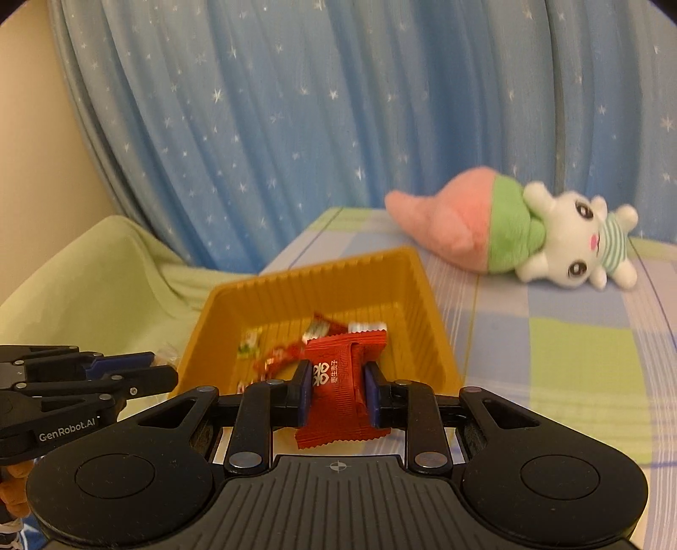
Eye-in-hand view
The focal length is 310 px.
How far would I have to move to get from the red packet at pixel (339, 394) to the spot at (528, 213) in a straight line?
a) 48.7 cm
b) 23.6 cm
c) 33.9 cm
c
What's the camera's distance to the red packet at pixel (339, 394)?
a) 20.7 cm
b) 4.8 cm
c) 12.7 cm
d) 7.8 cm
c
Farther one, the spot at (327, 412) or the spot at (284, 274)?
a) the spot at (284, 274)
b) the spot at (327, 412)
a
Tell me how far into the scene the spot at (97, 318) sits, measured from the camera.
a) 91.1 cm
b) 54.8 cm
a
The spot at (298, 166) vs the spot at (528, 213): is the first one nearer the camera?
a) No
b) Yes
a
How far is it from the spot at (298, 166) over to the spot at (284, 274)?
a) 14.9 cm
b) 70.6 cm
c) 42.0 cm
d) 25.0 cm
c
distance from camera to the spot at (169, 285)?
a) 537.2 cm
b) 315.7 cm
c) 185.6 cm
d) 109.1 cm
d
